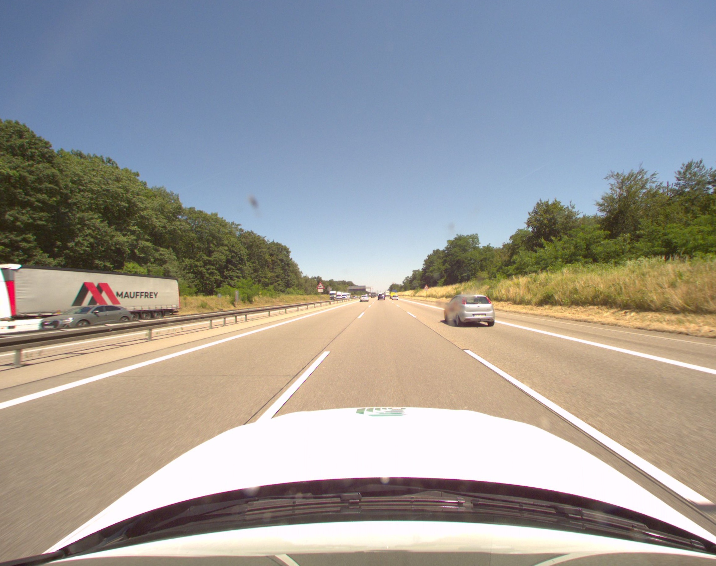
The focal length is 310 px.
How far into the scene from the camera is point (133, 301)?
85.3 ft

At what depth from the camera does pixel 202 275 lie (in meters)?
75.4

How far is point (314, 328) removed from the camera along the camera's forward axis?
46.7 ft

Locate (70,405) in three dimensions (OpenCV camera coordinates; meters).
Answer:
(-4.11, 1.74, 4.63)

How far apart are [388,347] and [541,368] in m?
3.98

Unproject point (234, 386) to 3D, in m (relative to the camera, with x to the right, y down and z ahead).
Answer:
(-2.07, 1.73, 5.29)

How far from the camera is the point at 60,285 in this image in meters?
20.5

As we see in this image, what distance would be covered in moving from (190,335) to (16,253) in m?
42.7

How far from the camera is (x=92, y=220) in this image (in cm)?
4788

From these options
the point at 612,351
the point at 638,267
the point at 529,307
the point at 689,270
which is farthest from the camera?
the point at 529,307

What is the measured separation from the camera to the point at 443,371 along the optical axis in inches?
226

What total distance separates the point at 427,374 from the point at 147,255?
62096 millimetres

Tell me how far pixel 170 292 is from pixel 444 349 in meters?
30.2

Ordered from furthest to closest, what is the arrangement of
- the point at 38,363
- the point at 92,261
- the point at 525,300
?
the point at 92,261, the point at 525,300, the point at 38,363

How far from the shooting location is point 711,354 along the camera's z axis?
6.51 meters

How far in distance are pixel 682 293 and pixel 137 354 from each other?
19.6 m

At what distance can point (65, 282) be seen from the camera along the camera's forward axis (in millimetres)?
20735

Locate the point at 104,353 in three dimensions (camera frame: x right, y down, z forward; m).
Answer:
(-7.08, 1.95, 9.02)

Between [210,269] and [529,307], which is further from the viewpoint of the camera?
[210,269]

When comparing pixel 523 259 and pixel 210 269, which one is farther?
pixel 210 269

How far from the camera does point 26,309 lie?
730 inches

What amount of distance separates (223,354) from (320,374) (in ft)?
11.5
